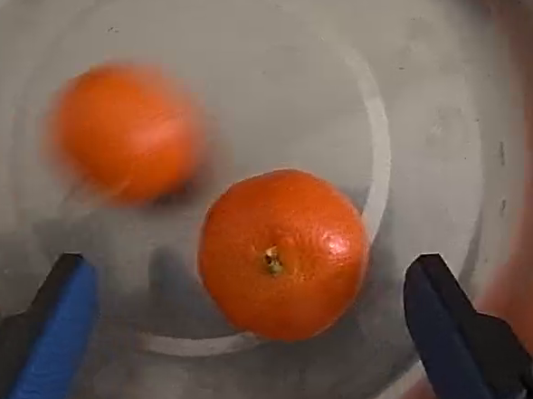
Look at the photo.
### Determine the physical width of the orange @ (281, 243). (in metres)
approximately 0.038 m

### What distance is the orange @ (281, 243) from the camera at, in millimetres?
approximately 116 mm

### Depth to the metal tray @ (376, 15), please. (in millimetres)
approximately 159 mm

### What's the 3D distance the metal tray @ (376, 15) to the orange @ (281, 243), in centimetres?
approximately 7.8 cm

